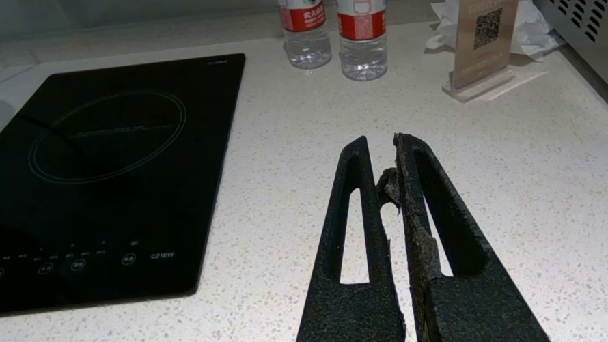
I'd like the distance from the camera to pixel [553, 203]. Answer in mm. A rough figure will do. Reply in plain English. About 401mm.
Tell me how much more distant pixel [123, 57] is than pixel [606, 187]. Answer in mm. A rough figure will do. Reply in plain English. About 359mm further away.
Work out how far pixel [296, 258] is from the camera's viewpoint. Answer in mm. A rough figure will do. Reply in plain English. Its depth is about 406mm.
